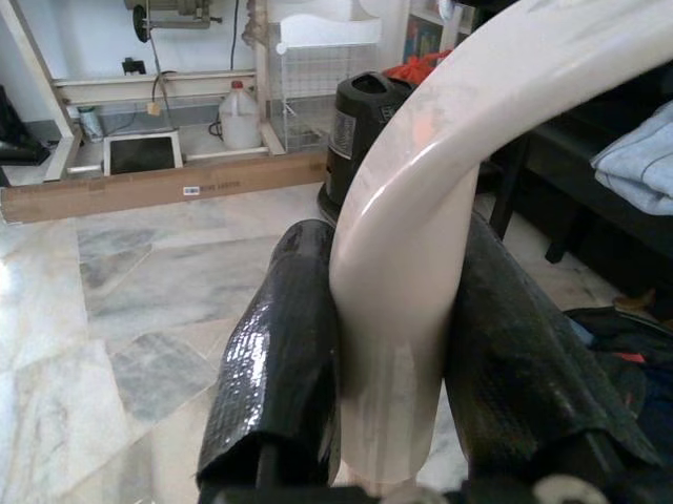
**Distance from camera to the spot at pixel column 380, row 462: does it exceed 4 centimeters? Yes or no?**
yes

**Camera distance of the spot at pixel column 357, row 98 in centimetres? No need to be exact. Tell me briefly.**
That's 106 centimeters.

**What is the distance between the camera and the spot at pixel column 76, row 276 in centimetres? No need to be exact. Tell me briefly.**
Its depth is about 107 centimeters.

**Who's farther from the camera here, the spot at pixel column 203, row 389 or the spot at pixel column 359, row 432? Tell me briefly.**
The spot at pixel column 203, row 389 is further away.

**Which is closer to the camera if you compare the spot at pixel column 88, row 323 and the spot at pixel column 190, row 268? Tell me briefly.**
The spot at pixel column 88, row 323 is closer to the camera.

**Could you work out the distance between the spot at pixel column 203, row 389 and the spot at pixel column 380, row 462 in centimetres? No need to be exact. Tell me briefly.**
Around 83 centimeters, point to point.

